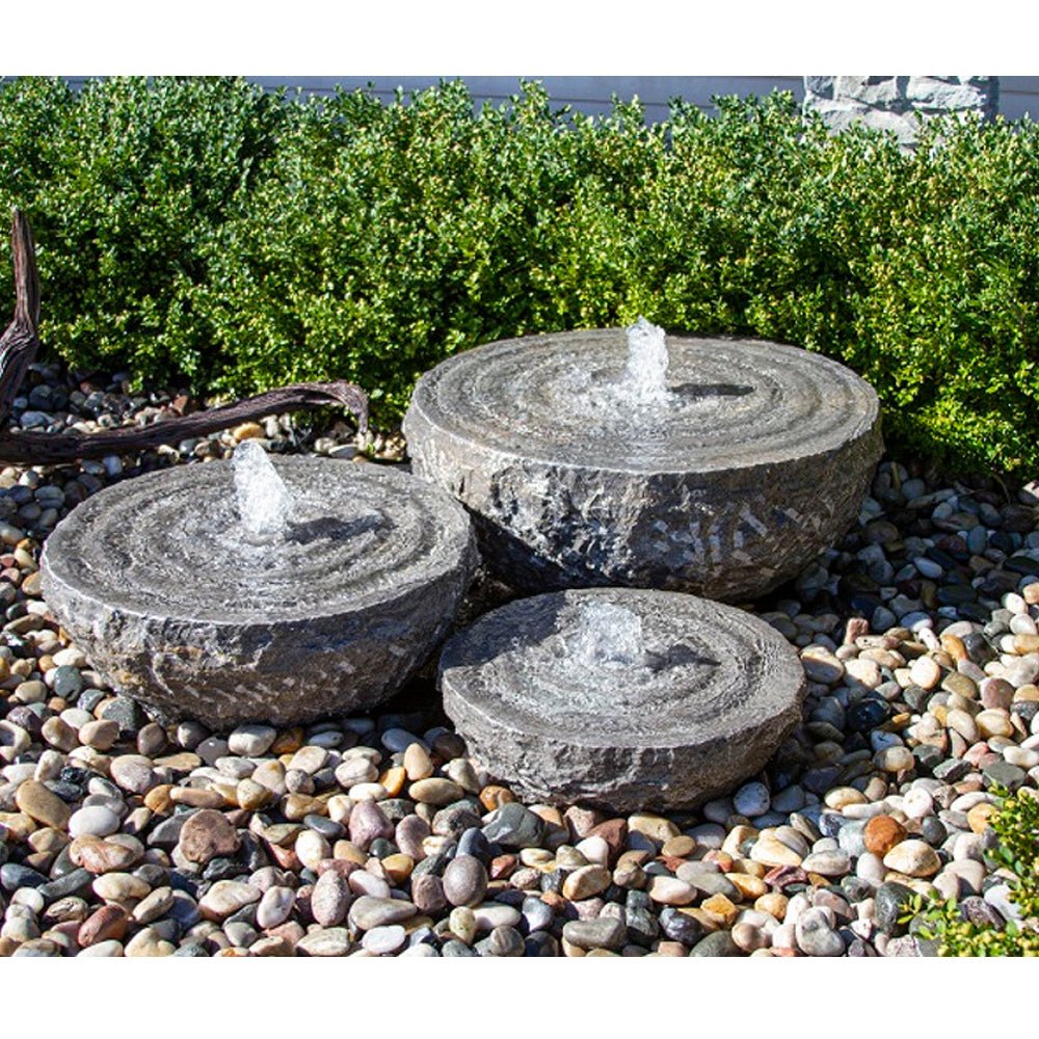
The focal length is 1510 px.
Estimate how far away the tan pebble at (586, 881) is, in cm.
302.1
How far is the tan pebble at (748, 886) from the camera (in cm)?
305.9
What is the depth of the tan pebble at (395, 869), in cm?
308.4
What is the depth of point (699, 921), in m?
2.953
